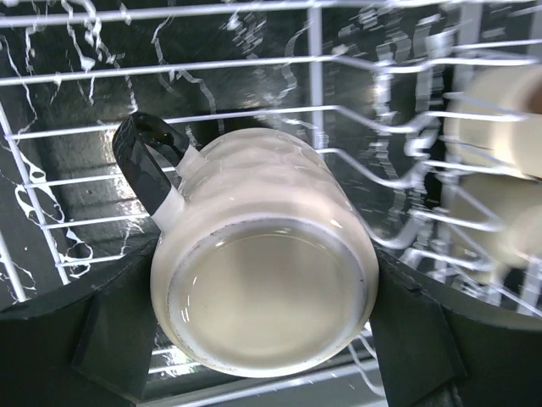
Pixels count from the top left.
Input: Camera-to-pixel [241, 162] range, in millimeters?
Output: 126 mm
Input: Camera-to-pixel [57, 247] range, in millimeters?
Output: 241 mm
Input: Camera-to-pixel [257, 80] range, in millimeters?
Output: 231 mm
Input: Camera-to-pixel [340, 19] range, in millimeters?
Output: 228 mm
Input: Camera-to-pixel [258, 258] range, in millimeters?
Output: 104 mm
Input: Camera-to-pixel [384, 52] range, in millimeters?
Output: 241 mm
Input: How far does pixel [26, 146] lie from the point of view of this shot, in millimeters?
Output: 217 mm
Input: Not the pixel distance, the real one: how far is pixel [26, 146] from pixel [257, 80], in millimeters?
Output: 161 mm
